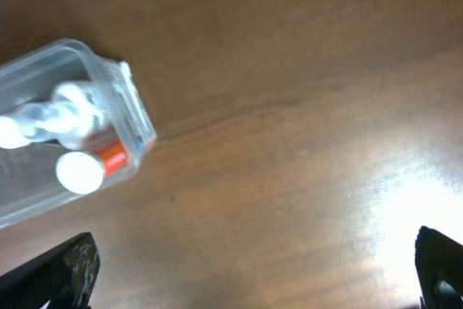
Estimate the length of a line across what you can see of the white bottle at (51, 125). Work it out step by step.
Physical span ≈ 9.3 cm
Edges: (7, 148), (100, 100)
Span in pixels = sqrt((100 - 7)^2 + (148 - 100)^2) = 105 px
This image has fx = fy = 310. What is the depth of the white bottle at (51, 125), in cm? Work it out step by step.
Distance from the camera = focal length * physical span / span in pixels = 310 * 9.3 / 105 = 27.5 cm
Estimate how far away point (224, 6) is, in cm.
34.7
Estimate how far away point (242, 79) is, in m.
0.362
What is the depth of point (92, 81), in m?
0.278
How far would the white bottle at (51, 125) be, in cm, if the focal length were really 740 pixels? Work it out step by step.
Distance from the camera = focal length * physical span / span in pixels = 740 * 9.3 / 105 = 65.5 cm
